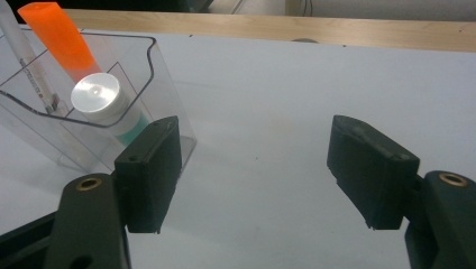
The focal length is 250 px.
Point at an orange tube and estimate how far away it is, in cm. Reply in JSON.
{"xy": [60, 38], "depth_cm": 14.9}
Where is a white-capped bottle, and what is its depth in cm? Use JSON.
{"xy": [100, 98], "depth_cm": 12.8}
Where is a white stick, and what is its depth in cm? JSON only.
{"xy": [26, 55], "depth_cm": 17.9}
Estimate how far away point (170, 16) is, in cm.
43.4
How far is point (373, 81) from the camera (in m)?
0.246
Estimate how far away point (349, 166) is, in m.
0.088
